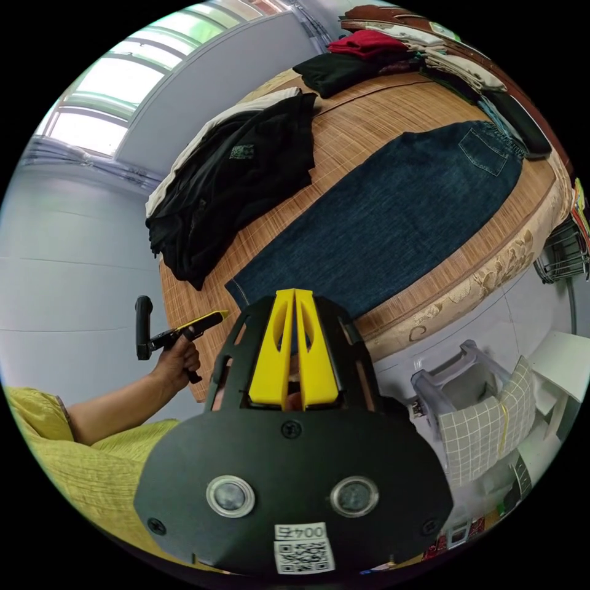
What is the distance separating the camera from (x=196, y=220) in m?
0.38

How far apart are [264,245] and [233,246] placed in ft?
0.35

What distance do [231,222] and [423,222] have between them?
419 mm

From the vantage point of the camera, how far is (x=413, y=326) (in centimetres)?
24.6

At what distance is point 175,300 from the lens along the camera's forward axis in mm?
541

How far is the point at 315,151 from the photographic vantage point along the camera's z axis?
32.7 cm

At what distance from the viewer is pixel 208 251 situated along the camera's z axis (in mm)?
411

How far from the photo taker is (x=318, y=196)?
12.84 inches

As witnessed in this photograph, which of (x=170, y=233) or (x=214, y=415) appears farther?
(x=170, y=233)

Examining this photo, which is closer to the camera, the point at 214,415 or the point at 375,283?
the point at 214,415

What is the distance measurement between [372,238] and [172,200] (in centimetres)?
67.3

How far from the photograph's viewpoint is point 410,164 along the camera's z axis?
0.23 m

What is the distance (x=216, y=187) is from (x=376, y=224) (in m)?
0.37

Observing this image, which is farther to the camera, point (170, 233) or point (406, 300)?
point (170, 233)

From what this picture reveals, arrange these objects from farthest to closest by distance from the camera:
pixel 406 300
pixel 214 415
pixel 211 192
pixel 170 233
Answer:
pixel 170 233
pixel 211 192
pixel 406 300
pixel 214 415

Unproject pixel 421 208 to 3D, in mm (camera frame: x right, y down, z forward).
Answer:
(222, -165, 231)

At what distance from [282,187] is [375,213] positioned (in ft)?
0.67

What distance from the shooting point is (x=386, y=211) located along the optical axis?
0.855 ft

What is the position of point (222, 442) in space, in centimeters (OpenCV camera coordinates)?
(-2.3, 4.4, 3.9)

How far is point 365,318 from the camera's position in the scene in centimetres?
28.0

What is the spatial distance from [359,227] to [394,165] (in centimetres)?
16.3

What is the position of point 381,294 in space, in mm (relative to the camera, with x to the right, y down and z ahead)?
(140, -10, 263)

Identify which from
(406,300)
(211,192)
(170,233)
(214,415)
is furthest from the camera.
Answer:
(170,233)
